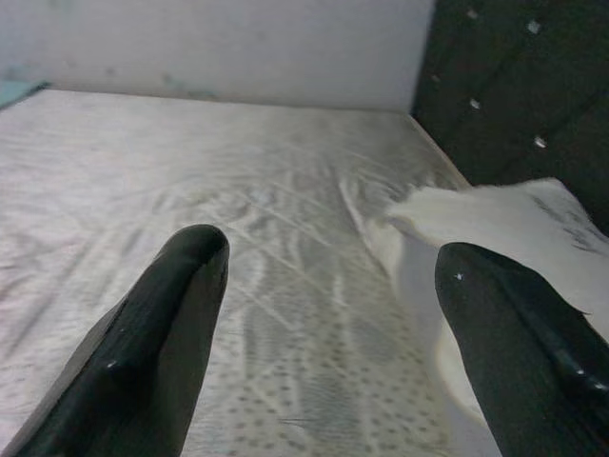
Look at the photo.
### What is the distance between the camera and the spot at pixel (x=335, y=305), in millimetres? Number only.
595

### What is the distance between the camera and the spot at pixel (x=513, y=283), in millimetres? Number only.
75

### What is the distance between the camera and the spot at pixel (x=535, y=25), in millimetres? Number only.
755

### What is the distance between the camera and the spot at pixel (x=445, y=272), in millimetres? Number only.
101

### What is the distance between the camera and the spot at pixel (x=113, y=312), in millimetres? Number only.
68

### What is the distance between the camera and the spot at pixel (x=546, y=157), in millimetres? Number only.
714

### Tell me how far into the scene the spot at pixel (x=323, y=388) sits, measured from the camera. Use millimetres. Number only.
474

